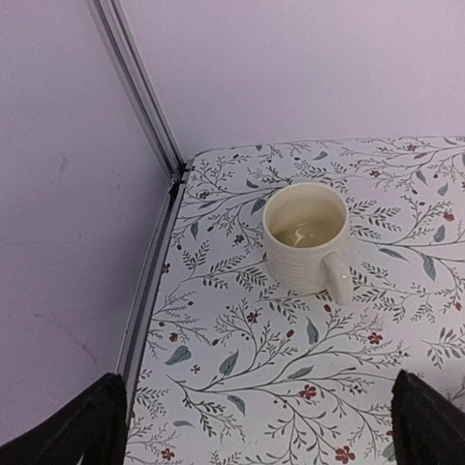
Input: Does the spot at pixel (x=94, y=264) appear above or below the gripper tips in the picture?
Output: Above
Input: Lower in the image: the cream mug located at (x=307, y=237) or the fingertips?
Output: The fingertips
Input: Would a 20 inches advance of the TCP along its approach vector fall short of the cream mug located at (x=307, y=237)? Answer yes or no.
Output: No
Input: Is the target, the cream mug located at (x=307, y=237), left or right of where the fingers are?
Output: Right
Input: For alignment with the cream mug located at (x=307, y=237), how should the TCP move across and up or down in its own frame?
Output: 2.3 inches right and 3.7 inches down
